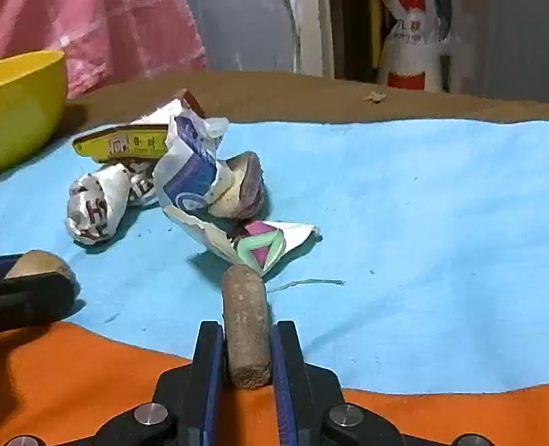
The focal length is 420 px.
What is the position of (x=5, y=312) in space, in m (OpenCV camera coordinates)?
(-0.091, 0.031, 0.118)

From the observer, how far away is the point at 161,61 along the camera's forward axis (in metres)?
0.567

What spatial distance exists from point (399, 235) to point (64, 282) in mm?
131

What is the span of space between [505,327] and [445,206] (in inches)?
2.61

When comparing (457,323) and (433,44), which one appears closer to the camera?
(457,323)

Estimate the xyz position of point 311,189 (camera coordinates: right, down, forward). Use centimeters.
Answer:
(1.7, -1.6, 19.4)

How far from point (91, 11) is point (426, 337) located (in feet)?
1.589

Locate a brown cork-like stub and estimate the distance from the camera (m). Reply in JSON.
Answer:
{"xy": [245, 327], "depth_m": 0.122}

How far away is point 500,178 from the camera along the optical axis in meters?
0.164

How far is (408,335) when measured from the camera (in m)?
0.121

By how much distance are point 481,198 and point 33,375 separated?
0.182 metres

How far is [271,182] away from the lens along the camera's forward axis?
7.96 inches

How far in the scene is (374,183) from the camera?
0.188m

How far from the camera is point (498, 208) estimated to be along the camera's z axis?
151mm

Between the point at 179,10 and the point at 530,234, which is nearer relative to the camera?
the point at 530,234

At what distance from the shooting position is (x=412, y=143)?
0.648ft

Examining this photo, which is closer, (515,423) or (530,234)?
(515,423)

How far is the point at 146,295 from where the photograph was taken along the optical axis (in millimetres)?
154
